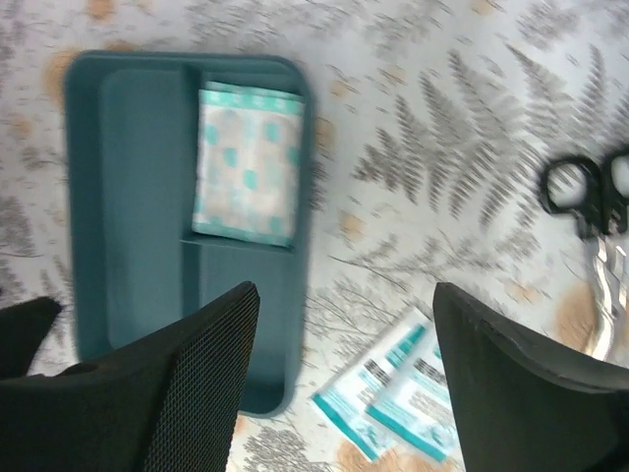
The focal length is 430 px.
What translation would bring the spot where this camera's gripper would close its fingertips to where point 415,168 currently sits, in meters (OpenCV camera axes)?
(0.048, -0.059, 0.096)

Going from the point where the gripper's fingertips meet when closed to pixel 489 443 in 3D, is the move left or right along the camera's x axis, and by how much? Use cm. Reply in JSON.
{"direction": "right", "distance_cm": 2.8}

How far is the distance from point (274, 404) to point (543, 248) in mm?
188

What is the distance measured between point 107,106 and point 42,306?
0.14 meters

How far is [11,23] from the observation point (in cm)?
30.2

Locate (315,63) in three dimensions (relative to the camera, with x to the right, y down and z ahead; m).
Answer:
(0.001, -0.101, 0.251)

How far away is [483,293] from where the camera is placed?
0.25 m

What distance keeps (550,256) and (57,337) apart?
13.90 inches

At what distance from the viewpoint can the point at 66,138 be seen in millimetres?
274

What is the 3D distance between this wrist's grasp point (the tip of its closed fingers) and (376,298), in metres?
0.12

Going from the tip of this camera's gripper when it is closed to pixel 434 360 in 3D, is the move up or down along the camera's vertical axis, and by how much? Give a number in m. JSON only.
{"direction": "down", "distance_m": 0.056}

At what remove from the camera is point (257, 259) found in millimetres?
280

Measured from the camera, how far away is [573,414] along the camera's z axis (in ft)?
0.18

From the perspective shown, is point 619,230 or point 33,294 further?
point 33,294

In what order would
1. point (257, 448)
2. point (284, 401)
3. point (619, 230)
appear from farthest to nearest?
point (257, 448), point (284, 401), point (619, 230)

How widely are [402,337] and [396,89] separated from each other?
148 millimetres

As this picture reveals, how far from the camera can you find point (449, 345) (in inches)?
5.00

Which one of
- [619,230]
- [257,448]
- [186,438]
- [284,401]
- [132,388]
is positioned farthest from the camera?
[257,448]

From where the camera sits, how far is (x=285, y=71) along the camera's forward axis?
250mm

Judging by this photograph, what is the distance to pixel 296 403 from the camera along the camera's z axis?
291 millimetres

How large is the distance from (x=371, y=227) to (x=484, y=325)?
16.1 centimetres

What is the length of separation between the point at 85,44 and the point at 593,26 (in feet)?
1.00

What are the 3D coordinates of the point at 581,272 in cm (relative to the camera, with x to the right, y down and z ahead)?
(15.2, 2.1, 22.9)

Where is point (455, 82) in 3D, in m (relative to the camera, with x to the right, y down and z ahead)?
(0.079, -0.086, 0.231)

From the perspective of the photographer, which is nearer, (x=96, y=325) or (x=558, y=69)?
(x=558, y=69)

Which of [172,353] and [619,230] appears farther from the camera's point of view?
[619,230]

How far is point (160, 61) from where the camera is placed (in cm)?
26.5
